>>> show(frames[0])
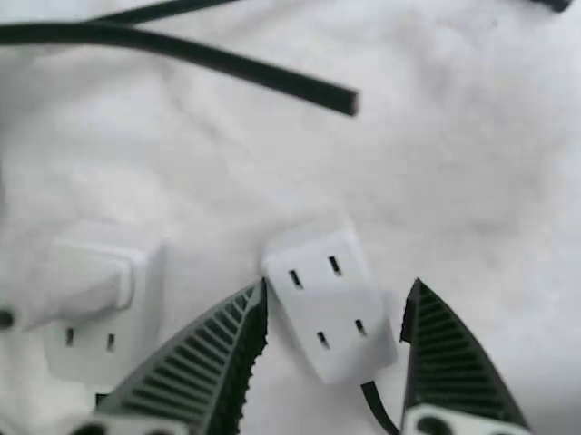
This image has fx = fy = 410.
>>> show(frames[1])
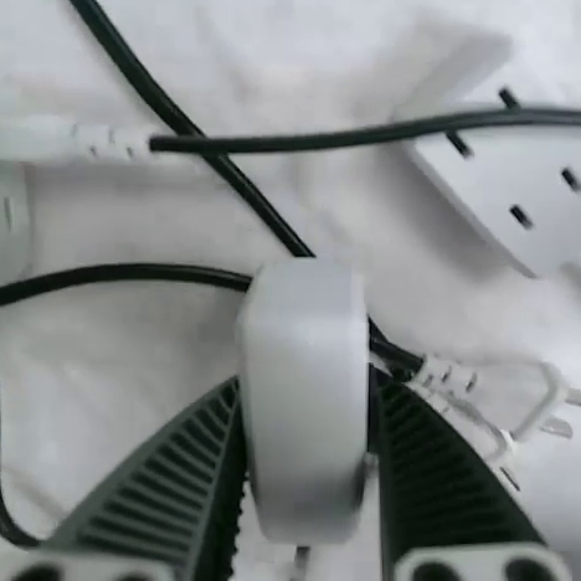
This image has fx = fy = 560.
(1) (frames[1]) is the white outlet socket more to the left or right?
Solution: right
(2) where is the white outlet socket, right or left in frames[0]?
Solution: left
